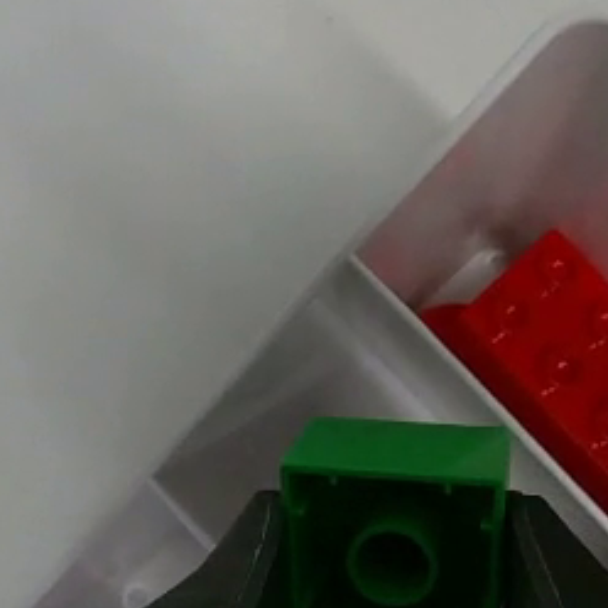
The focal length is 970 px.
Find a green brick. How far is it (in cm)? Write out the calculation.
Location: (393, 506)
Edges: (288, 538), (499, 549)
Apparent size = √((499 − 288)² + (549 − 538)²) = 211 px
Real size ≈ 2.6 cm
Distance from the camera = focal length × real size ÷ apparent size = 970 × 2.6 ÷ 211 = 12.0 cm
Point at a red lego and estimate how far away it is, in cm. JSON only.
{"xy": [552, 334], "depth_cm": 20.8}
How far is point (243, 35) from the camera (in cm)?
26.6
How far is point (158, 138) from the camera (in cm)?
26.3
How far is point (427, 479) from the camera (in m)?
0.13
